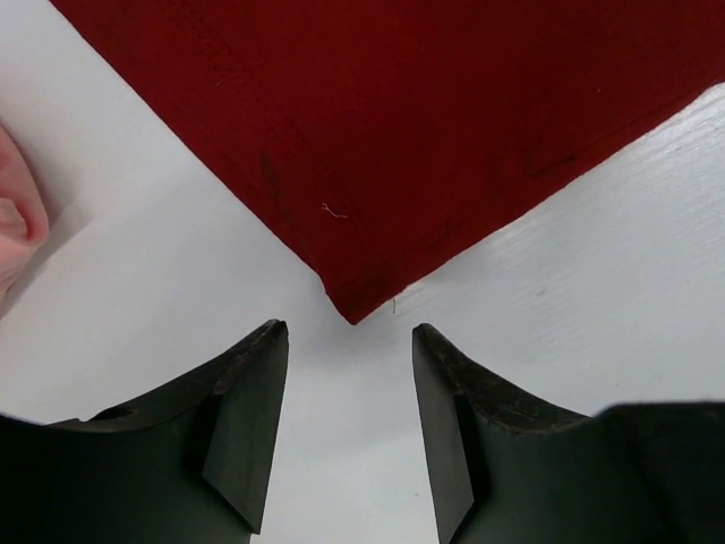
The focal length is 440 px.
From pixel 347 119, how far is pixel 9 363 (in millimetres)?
212

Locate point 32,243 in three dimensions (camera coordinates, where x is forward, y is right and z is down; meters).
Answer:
(0.157, -0.120, -0.013)

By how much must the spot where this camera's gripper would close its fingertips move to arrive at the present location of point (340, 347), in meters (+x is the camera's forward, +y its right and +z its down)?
(0.037, -0.005, 0.013)

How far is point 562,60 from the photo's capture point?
125mm

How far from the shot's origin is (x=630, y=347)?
0.550ft

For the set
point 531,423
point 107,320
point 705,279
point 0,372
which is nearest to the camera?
point 531,423

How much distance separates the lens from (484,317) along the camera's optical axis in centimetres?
17.1

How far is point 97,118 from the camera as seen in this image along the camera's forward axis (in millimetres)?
156

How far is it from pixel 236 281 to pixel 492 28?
126mm

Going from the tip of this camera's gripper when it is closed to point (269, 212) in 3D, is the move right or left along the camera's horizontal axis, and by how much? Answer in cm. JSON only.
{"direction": "left", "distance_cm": 2.9}

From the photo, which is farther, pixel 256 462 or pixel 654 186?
pixel 654 186

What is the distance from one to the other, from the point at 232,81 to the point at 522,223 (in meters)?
0.107

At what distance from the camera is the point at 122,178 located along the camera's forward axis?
166mm

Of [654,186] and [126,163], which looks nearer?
[654,186]

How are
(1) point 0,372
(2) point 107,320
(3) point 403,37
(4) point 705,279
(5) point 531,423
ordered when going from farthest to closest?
(1) point 0,372 > (2) point 107,320 > (4) point 705,279 > (3) point 403,37 > (5) point 531,423

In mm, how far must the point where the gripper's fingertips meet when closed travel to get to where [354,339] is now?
35

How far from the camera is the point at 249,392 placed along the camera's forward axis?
10.0 cm

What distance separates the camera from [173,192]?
16.5 cm

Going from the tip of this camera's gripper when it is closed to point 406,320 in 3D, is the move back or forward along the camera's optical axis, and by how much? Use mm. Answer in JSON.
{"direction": "forward", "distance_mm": 26}

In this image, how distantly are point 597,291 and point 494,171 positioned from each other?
6.0 cm

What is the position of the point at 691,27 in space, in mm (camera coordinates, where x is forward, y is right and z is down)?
(117, 86, -66)

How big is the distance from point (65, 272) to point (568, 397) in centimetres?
22.0

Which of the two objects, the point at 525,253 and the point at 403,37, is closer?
the point at 403,37

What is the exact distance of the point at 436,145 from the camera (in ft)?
0.465

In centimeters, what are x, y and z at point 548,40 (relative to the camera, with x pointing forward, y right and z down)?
(12.4, 5.2, -6.7)

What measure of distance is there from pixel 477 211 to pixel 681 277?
7.5cm

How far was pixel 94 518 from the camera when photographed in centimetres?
5.0
